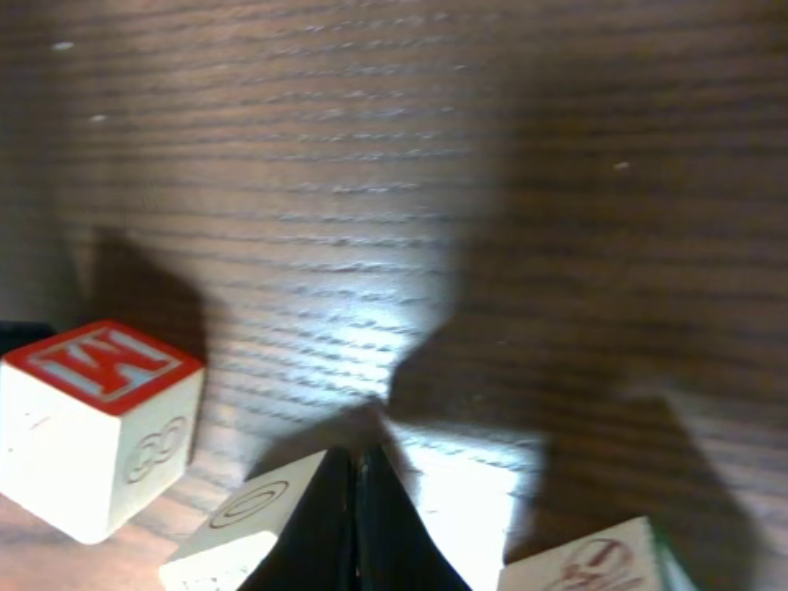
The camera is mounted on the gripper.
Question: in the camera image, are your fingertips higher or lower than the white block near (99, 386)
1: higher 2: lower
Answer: 2

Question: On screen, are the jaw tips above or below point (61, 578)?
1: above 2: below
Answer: 1

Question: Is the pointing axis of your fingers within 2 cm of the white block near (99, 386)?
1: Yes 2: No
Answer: 2

